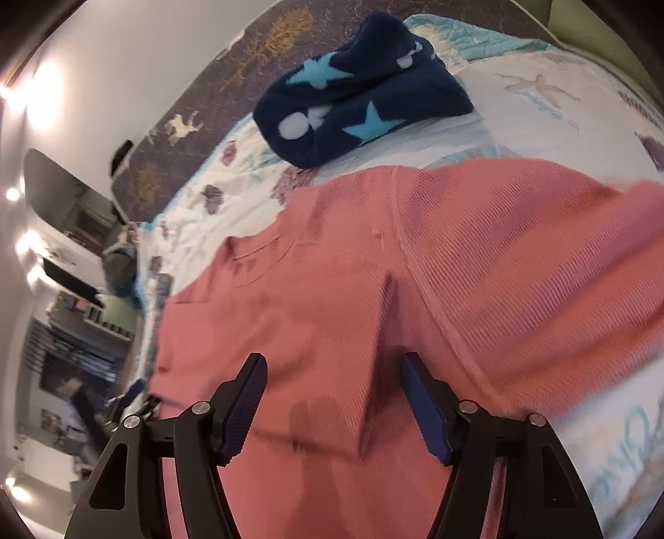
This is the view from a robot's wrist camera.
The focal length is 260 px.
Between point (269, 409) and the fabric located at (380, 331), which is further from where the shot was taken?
point (269, 409)
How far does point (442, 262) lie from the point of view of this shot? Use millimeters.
about 112 mm
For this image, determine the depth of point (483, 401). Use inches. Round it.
about 3 in
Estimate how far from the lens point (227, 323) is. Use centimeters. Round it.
about 22 cm
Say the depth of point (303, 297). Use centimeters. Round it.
about 16 cm
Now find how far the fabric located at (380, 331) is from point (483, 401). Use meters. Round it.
about 0.06 m
